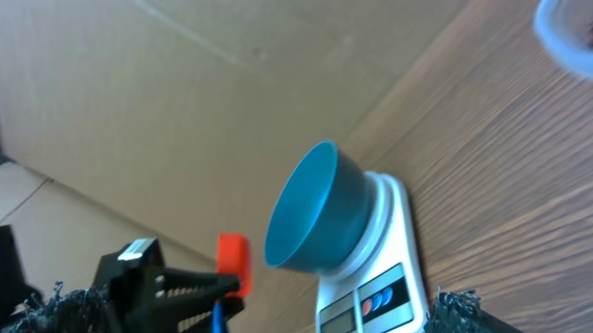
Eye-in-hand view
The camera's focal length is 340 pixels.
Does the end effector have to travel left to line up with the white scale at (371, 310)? No.
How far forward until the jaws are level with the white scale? 0.176 m.
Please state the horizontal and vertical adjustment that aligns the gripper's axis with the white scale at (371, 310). 0.099 m right and 0.176 m down.
